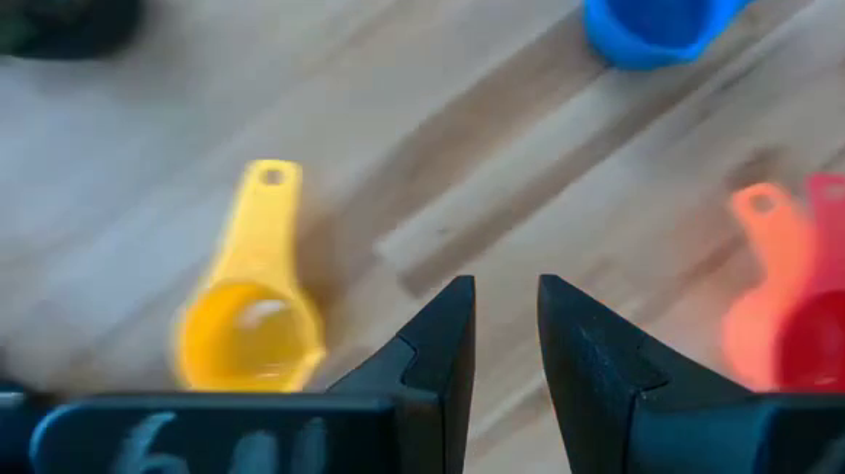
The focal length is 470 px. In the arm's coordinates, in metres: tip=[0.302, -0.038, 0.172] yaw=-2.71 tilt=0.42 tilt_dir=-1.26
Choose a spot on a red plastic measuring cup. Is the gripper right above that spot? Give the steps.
Red plastic measuring cup: pixel (831, 332)
Spot straight below the gripper: (470, 267)
Offset right in the picture: about 0.209 m
Offset up in the picture: about -0.037 m
Picture right, in the arm's axes = (cos(yaw), sin(yaw)) = (cos(-2.71), sin(-2.71)) = (-0.908, -0.418)
Picture up, in the arm's axes = (-sin(yaw), cos(yaw)) = (0.418, -0.908)
Move = offset right * picture right + offset up * picture up = 0.209 * (-0.908, -0.418) + (-0.037) * (0.418, -0.908) = (-0.205, -0.054) m
New position = tip + move = (0.302, -0.038) + (-0.205, -0.054) = (0.097, -0.092) m
Distance to move = sqrt((-0.205)^2 + (-0.054)^2) = 0.212 m
Lined up (within 0.02 m)? 0.212 >= 0.02, so no
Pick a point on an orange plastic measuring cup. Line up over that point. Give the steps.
Orange plastic measuring cup: pixel (757, 313)
Spot straight below the gripper: (470, 267)
Offset right in the picture: about 0.166 m
Offset up in the picture: about -0.026 m
Picture right, in the arm's axes = (cos(yaw), sin(yaw)) = (cos(-2.71), sin(-2.71)) = (-0.908, -0.418)
Picture up, in the arm's axes = (-sin(yaw), cos(yaw)) = (0.418, -0.908)
Move = offset right * picture right + offset up * picture up = 0.166 * (-0.908, -0.418) + (-0.026) * (0.418, -0.908) = (-0.162, -0.046) m
New position = tip + move = (0.302, -0.038) + (-0.162, -0.046) = (0.140, -0.084) m
Distance to move = sqrt((-0.162)^2 + (-0.046)^2) = 0.168 m
Lined up already (within 0.02 m)? 0.168 >= 0.02, so no
